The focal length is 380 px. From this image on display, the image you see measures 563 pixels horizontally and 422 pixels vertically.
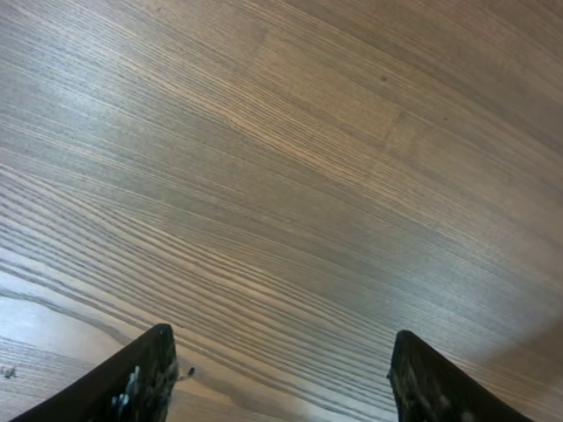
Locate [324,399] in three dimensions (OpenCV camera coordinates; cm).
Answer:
(5.0, 21.8, 43.7)

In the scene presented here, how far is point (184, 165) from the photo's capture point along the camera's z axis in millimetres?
374

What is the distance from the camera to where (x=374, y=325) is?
43.8 cm

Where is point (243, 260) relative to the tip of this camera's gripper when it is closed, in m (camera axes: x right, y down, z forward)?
(-0.041, 0.018, 0.302)

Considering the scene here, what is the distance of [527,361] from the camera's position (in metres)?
0.491

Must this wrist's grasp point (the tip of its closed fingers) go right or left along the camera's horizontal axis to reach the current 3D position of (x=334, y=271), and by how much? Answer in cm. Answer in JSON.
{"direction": "right", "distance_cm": 5.8}

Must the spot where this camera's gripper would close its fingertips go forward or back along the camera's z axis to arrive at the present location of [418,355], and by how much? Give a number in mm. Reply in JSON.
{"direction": "back", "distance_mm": 17}

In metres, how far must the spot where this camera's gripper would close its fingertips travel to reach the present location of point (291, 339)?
0.342

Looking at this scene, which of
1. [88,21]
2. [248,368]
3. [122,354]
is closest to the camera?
[122,354]

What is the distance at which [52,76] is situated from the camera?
1.122ft

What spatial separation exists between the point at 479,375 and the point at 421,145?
1.000 ft

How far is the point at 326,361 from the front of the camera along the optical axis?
16.99 inches

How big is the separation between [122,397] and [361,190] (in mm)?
370

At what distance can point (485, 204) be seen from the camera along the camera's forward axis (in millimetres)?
448

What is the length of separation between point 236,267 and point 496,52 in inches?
15.00

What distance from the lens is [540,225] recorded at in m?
0.469

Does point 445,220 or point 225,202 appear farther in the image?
point 445,220

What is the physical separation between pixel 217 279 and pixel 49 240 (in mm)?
161

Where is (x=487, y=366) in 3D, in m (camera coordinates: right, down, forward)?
(0.265, 0.200, 0.479)

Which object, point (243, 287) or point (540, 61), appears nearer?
point (243, 287)

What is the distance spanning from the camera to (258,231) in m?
0.397

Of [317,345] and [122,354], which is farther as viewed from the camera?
[317,345]

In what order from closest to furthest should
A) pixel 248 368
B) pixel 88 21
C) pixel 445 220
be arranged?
1. pixel 88 21
2. pixel 248 368
3. pixel 445 220

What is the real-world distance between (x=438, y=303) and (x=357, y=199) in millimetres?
166

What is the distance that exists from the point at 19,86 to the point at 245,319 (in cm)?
30.5

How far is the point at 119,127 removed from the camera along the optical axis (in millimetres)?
358

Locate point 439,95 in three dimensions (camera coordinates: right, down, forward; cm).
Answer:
(17.6, -12.9, 41.9)
